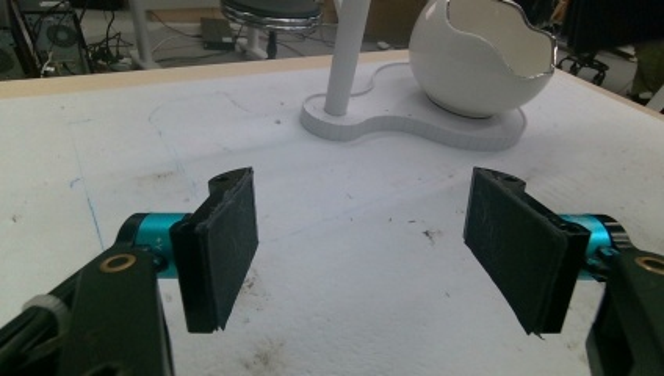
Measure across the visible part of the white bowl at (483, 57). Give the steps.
Physical span ≈ 13.6 cm
Edges: (411, 58), (555, 58)
Span in pixels = 555 - 411 = 144 px
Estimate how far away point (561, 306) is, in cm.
7.2
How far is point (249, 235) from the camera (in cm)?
10.1
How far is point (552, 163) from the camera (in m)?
0.324
